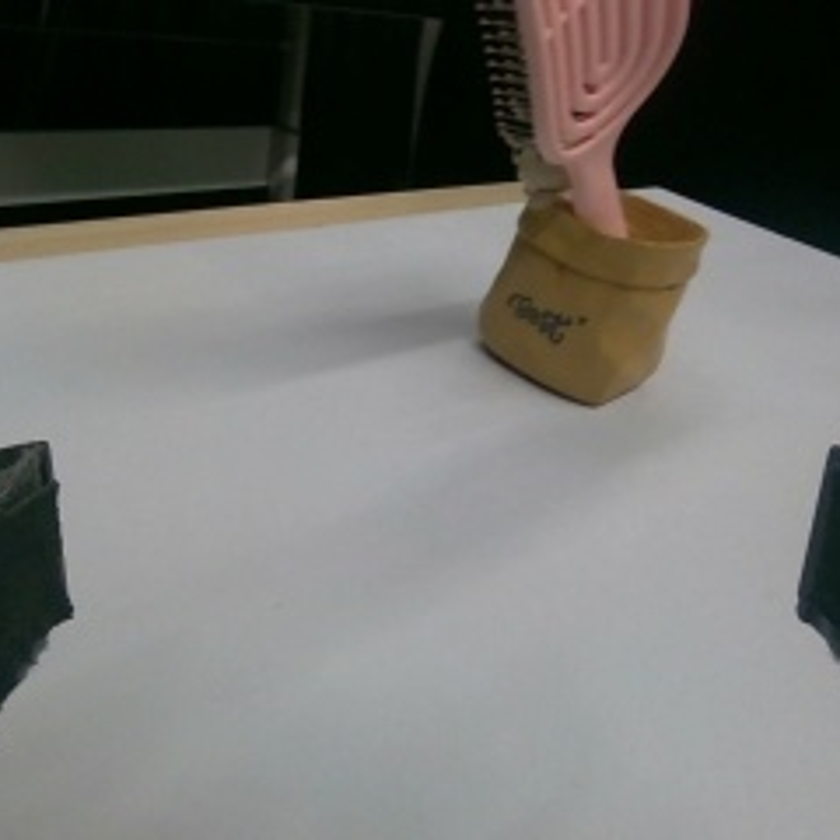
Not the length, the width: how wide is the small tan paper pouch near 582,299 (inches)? 3.0 inches
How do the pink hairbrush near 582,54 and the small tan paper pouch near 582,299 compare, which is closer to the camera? the pink hairbrush
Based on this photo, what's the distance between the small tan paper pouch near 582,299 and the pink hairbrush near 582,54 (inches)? 3.8 inches
